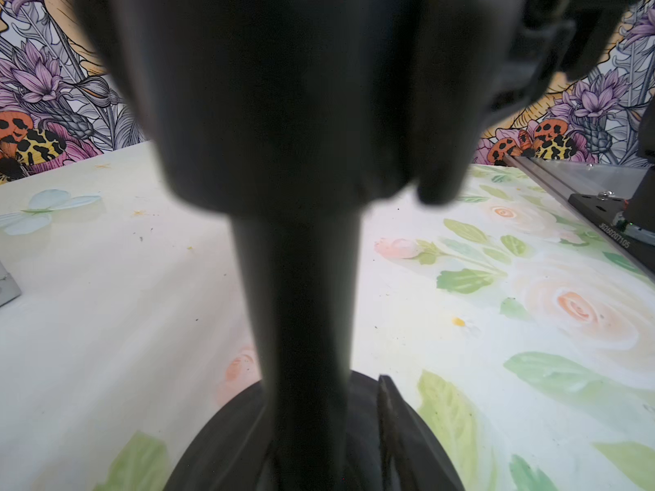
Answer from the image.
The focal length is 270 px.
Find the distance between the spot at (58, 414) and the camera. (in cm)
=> 13.8 centimeters.
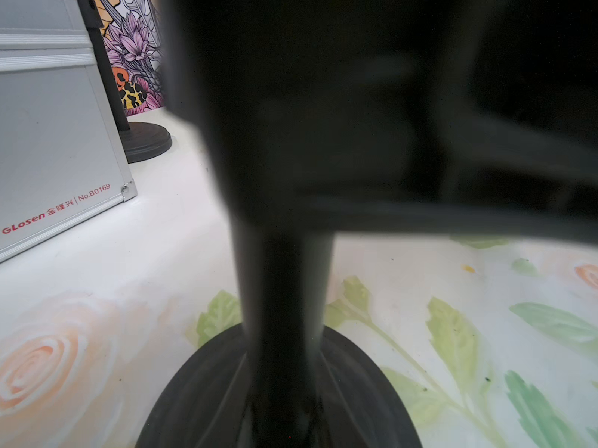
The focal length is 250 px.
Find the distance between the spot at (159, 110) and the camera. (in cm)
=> 48.9 centimeters.
